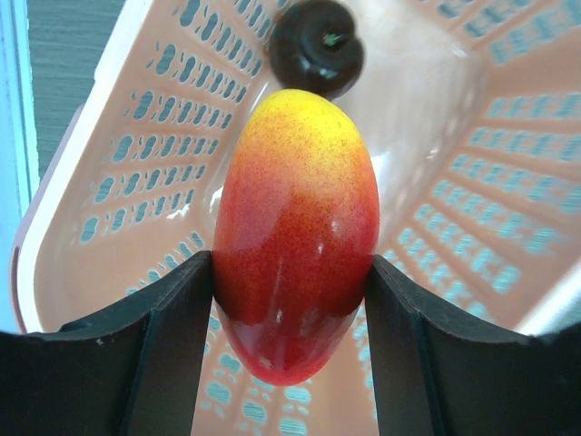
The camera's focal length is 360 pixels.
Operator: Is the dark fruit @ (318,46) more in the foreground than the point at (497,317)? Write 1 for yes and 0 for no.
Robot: 0
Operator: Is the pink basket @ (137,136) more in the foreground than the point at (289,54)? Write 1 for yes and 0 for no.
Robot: 1
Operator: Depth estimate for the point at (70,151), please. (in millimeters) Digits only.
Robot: 136
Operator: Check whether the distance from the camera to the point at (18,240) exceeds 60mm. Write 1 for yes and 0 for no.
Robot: 1
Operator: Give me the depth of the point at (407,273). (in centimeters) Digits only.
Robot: 24.3
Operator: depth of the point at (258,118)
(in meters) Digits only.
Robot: 0.123
